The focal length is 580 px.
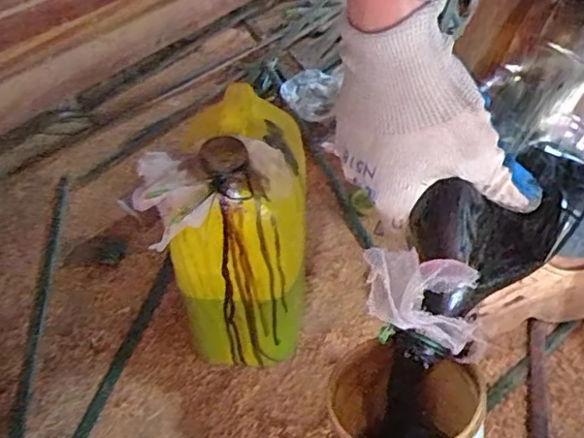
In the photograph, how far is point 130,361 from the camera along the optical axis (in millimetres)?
668

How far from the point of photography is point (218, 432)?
2.004 ft

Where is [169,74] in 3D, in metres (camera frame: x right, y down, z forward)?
(-0.243, -0.288, 1.147)

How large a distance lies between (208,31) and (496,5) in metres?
0.979

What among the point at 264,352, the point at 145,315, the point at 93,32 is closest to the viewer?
the point at 264,352

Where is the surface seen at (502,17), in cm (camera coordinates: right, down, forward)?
(11.7, -11.2, 32.1)

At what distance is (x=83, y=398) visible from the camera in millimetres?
641

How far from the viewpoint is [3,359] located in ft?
2.230

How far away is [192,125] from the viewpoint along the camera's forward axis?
1006 millimetres

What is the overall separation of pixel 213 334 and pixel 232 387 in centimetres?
8.4

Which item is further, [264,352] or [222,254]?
[264,352]

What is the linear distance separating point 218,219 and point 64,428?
31.2cm

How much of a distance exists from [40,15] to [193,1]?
1.084ft

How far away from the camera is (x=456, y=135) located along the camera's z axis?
0.289 m

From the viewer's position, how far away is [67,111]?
102.1cm

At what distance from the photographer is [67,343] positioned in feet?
2.278

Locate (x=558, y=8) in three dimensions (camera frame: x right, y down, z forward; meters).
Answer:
(0.145, -0.115, 0.315)

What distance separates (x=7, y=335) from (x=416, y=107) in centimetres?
62.1

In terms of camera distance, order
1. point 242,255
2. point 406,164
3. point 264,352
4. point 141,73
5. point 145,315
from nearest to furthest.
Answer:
point 406,164 → point 242,255 → point 264,352 → point 145,315 → point 141,73

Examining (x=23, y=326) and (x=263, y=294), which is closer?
(x=263, y=294)

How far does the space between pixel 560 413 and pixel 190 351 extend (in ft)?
1.346

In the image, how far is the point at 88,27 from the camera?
93.5 cm

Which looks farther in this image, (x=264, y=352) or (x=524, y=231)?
(x=264, y=352)
